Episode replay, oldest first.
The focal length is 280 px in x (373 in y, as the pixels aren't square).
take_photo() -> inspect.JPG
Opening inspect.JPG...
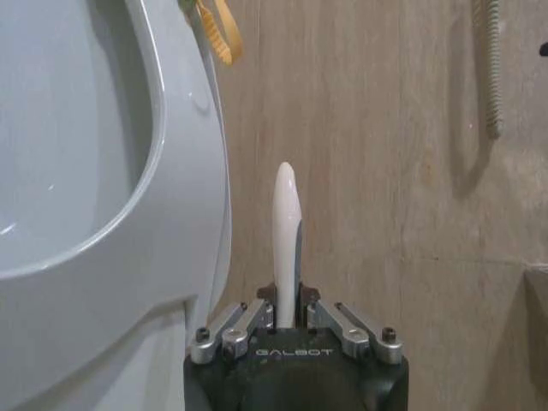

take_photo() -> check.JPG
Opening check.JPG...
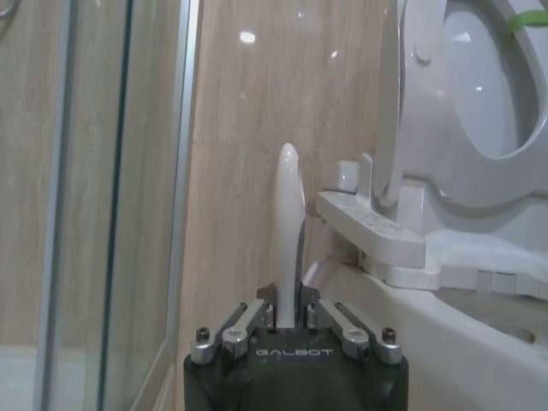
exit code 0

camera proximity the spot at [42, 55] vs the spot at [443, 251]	the spot at [443, 251]
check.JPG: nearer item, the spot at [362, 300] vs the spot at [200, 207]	the spot at [362, 300]
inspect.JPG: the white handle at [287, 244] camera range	194 millimetres
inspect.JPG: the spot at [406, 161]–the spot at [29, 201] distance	530 millimetres
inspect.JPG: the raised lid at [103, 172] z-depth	249 millimetres
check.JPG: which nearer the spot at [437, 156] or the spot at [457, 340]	the spot at [457, 340]
